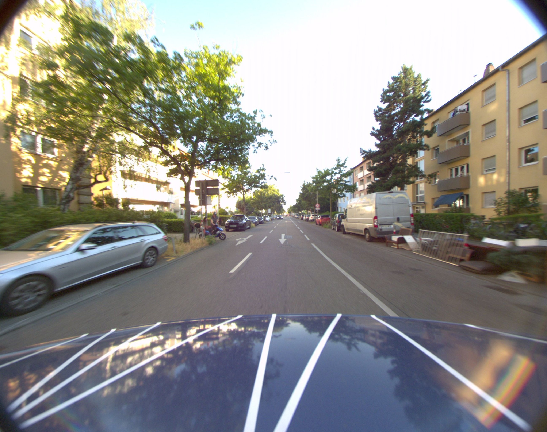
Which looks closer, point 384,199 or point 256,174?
point 384,199

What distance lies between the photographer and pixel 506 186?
13955mm

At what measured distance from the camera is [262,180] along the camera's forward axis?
25.0 metres

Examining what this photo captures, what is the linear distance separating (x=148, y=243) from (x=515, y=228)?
548 inches

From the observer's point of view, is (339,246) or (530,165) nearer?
(339,246)

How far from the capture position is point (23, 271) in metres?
3.41

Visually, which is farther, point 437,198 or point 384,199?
point 437,198

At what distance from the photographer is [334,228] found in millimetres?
16622

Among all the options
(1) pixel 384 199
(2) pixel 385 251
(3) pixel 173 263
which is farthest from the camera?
(1) pixel 384 199

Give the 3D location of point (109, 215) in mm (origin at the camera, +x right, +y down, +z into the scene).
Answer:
(-8350, -134, 9695)

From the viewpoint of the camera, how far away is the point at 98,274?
4.58 m

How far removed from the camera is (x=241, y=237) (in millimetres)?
14700

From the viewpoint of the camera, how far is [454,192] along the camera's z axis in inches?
724

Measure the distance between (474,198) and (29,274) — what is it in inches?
998

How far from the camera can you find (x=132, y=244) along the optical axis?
5680 mm

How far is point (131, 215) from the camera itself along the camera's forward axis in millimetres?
11452

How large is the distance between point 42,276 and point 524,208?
23.3m

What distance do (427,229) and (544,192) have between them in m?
7.59

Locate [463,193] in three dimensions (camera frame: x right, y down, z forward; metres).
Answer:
(17.00, -2.20, 17.23)

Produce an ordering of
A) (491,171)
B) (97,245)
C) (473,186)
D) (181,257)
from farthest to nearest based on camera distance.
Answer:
(473,186) > (491,171) > (181,257) > (97,245)

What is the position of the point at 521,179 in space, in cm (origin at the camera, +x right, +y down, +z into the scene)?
(1692, -266, 1316)

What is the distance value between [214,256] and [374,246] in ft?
26.5

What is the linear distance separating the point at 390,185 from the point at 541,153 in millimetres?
8372
